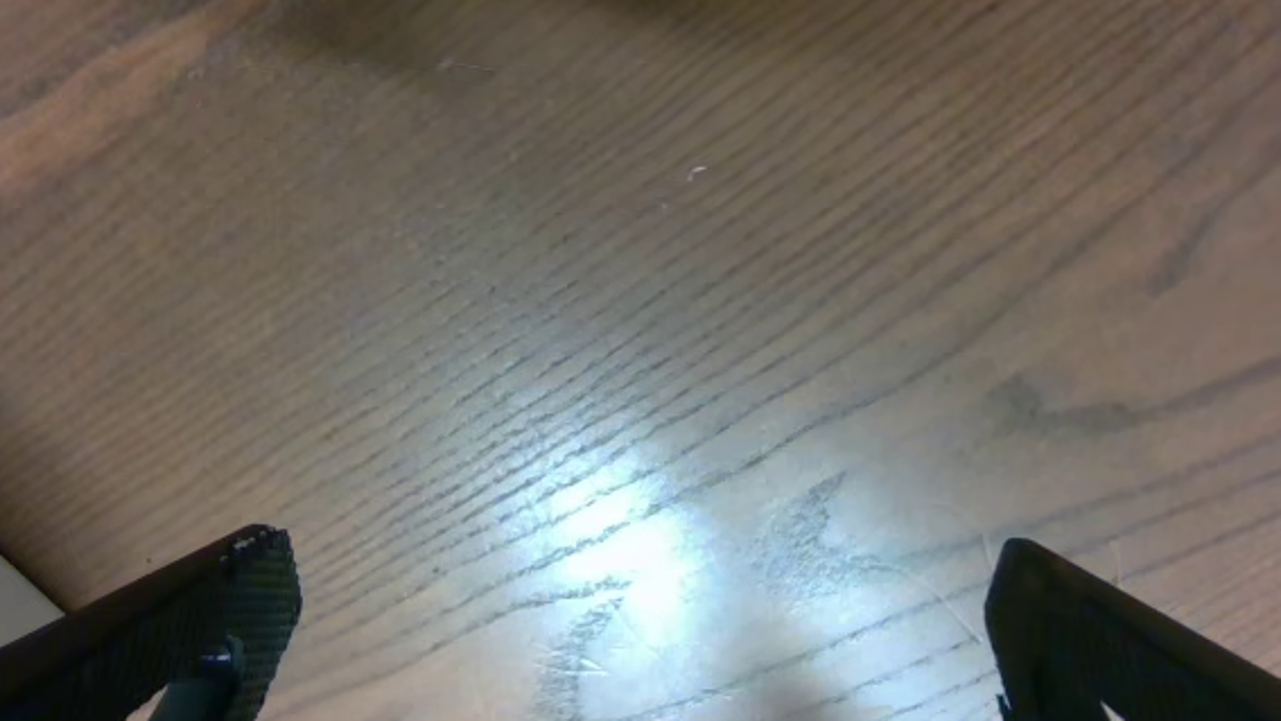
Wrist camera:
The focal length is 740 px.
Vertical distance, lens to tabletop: 191mm
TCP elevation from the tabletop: 110mm
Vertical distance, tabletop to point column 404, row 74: 0mm
